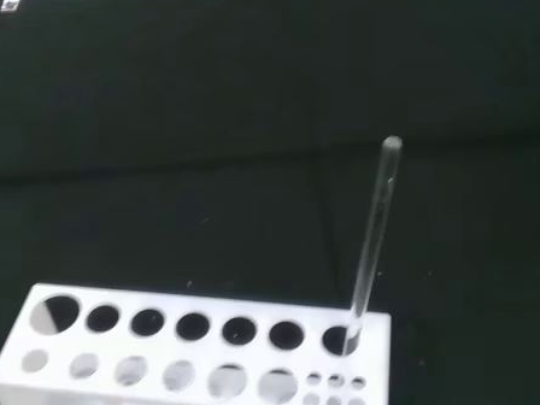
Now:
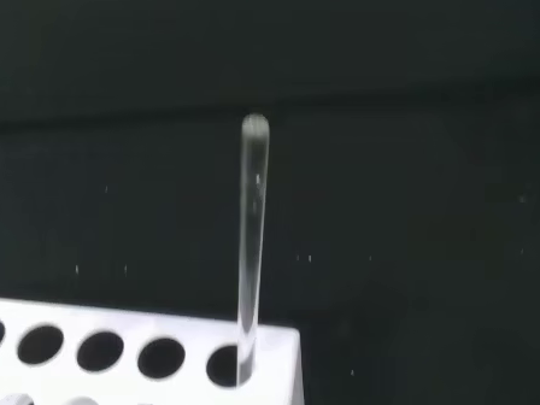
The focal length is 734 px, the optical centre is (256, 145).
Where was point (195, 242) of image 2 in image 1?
[284, 261]
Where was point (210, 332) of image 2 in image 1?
[322, 316]
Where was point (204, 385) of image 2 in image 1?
[322, 354]
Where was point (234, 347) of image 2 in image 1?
[340, 328]
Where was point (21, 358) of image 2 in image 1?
[179, 336]
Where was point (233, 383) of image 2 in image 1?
[342, 354]
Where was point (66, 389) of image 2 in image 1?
[218, 358]
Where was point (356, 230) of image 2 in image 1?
[416, 251]
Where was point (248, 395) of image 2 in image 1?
[356, 362]
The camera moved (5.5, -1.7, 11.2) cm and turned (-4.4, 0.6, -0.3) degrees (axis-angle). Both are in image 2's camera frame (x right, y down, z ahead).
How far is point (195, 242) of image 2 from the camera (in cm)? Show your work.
Match in image 1: (284, 261)
Lens distortion: small
With the camera's turn undone = (284, 261) rotated by (4.4, -0.6, 0.3) degrees = (276, 204)
Disparity in x = 276 - 195 = 81 px
Pixels from centre = 276 - 256 = 20 px
Depth = (focal length * move right - pixels from centre * move ahead) / disparity = (734 * 5.5 - 20 * 11.2) / 81 = (4037 - 224) / 81 = 3813 / 81 = 47.1 cm
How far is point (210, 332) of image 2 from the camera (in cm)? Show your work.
Match in image 1: (322, 316)
Lens distortion: small
With the camera's turn undone = (322, 316) rotated by (4.4, -0.6, 0.3) degrees = (313, 258)
Disparity in x = 313 - 210 = 103 px
Pixels from centre = 313 - 256 = 57 px
Depth = (focal length * move right - pixels from centre * move ahead) / disparity = (734 * 5.5 - 57 * 11.2) / 103 = (4037 - 638.4) / 103 = 3398.6 / 103 = 33.0 cm
